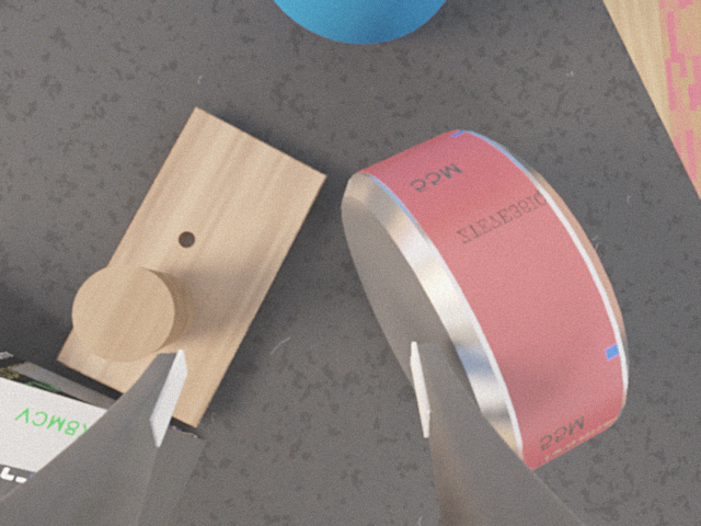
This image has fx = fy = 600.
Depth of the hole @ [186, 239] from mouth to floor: 0.7 cm
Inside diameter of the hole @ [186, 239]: 0.5 cm
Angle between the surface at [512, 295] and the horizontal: 8 degrees
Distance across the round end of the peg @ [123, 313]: 2.2 cm
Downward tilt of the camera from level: 81 degrees
